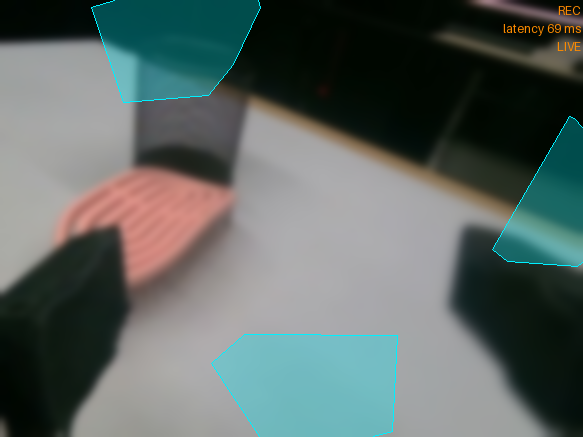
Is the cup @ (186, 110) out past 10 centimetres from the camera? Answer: Yes
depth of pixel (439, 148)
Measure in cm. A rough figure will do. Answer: Around 167 centimetres
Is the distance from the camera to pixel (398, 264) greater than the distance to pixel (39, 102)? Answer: No
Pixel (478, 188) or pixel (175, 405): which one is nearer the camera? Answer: Pixel (175, 405)
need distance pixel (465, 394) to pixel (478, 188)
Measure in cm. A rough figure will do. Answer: Around 164 centimetres
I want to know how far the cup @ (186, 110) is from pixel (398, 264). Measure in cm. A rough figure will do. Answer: Around 19 centimetres
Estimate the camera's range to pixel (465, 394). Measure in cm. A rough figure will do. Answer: Around 21 centimetres
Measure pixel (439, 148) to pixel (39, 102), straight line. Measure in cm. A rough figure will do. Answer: Around 156 centimetres
